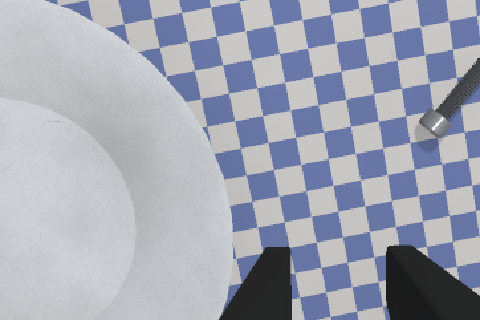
Find the left/right offset of the plate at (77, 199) relative to the tips of the gripper. Use mm. No need to be exact.

left: 84 millimeters

The distance from the gripper fingertips to the bolt is what (mm)? No need to be exact.

around 74 millimeters

Report the plate's offset above or below the gripper's aim line in the tool frame. Use mm. No need to be exact.

up: 6 millimeters

Looking at this photo, what's the depth of the plate (mm)? No need to be exact.

around 171 millimeters

